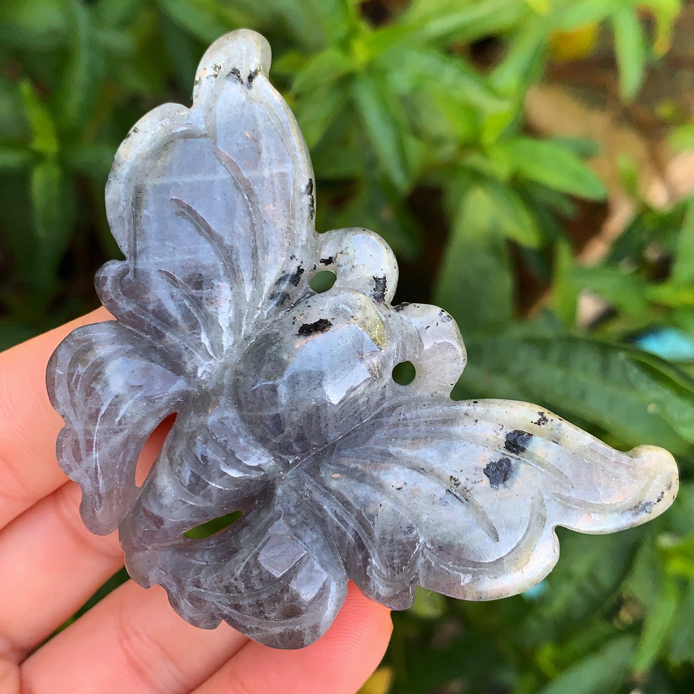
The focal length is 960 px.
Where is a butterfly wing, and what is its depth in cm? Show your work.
Pixel: (182, 266)
Edges: (85, 520), (269, 51)
Size in the image = sqrt((269 - 85)^2 + (520 - 51)^2) = 504 px
Physical size ≈ 7.2 cm
Distance = focal length * physical size / size in the image = 960 * 7.2 / 504 = 13.7 cm
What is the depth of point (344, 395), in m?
0.130
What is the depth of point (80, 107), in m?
0.172
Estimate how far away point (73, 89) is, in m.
0.171
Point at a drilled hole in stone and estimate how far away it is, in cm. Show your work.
Pixel: (152, 450)
Edges: (135, 483), (171, 414)
Size in the image = sqrt((171 - 135)^2 + (483 - 414)^2) = 78 px
Physical size ≈ 1.3 cm
Distance = focal length * physical size / size in the image = 960 * 1.3 / 78 = 16.0 cm
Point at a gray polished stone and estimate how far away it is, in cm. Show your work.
Pixel: (299, 395)
Edges: (110, 176), (499, 594)
Size in the image = sqrt((499 - 110)^2 + (594 - 176)^2) = 571 px
Physical size ≈ 8.0 cm
Distance = focal length * physical size / size in the image = 960 * 8.0 / 571 = 13.5 cm
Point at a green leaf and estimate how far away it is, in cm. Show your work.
Pixel: (475, 268)
Edges: (471, 188), (478, 331)
Size in the image = sqrt((478 - 471)^2 + (331 - 188)^2) = 143 px
Physical size ≈ 2.9 cm
Distance = focal length * physical size / size in the image = 960 * 2.9 / 143 = 19.5 cm
